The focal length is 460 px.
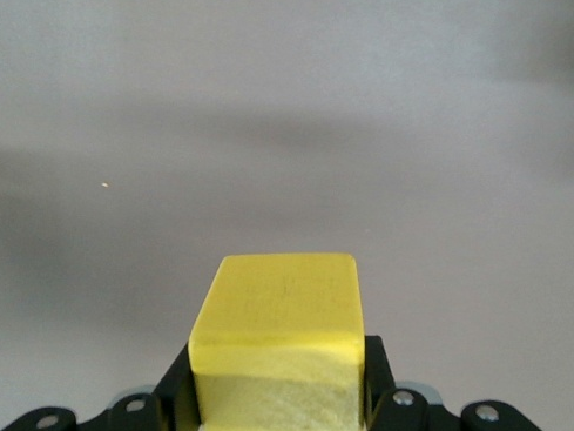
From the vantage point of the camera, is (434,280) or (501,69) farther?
(434,280)

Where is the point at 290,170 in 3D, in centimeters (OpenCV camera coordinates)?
(0.5, -5.1, 51.6)

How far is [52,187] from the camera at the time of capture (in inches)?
22.18

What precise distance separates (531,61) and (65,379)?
0.700 metres

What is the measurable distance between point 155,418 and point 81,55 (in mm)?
502

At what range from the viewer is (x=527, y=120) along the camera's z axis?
1.524 ft

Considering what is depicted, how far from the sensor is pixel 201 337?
126 millimetres

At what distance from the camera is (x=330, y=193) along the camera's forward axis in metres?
0.517

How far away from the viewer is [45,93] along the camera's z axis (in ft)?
1.742

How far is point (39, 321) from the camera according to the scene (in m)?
0.621

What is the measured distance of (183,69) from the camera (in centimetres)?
50.1

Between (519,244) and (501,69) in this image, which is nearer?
(501,69)

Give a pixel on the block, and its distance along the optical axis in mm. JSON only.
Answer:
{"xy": [278, 372], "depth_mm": 126}

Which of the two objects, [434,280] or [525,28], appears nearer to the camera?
[525,28]

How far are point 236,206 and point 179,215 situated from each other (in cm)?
7.2

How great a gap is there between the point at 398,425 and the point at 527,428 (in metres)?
0.029

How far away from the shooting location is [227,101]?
19.85 inches

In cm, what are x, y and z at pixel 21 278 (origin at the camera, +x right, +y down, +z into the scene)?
(-34.0, 8.1, 60.6)
